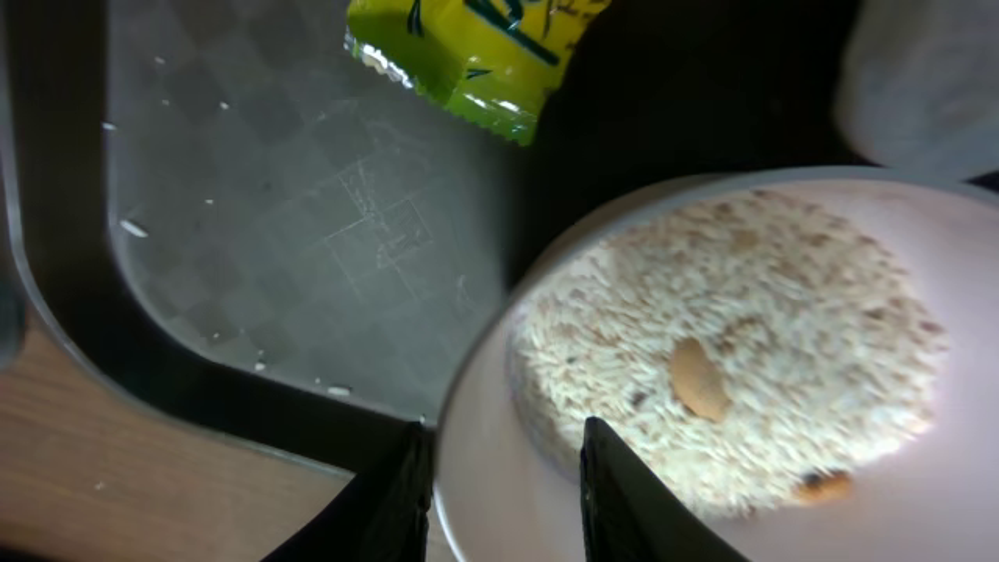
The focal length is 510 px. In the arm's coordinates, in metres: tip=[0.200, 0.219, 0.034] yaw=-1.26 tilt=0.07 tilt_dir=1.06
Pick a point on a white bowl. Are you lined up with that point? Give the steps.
White bowl: pixel (917, 514)
Where the gripper would land: (501, 370)
Error right in the picture ≈ 0.100 m
Error up in the picture ≈ -0.029 m
Picture right, in the arm's axes = (cos(yaw), sin(yaw)) = (cos(-1.26), sin(-1.26)) = (0.306, -0.952)
Picture up, in the arm's axes = (-sin(yaw), cos(yaw)) = (0.952, 0.306)
Move = error right × picture right + error up × picture up = 0.100 × (0.306, -0.952) + (-0.029) × (0.952, 0.306) = (0.003, -0.104) m
Goal = tip + move = (0.200, 0.219) + (0.003, -0.104) = (0.203, 0.115) m
Length of the move = √(0.003² + (-0.104)²) = 0.104 m
Lined up (within 0.02 m)? 0.104 ≥ 0.02, so no
